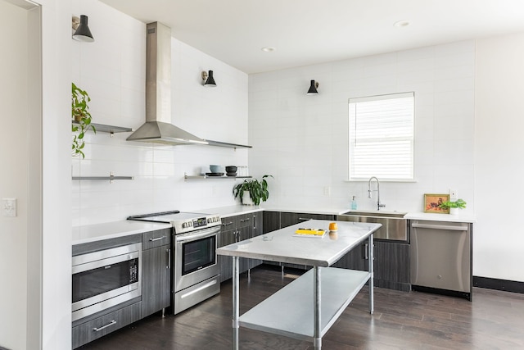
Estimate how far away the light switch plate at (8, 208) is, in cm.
257.4
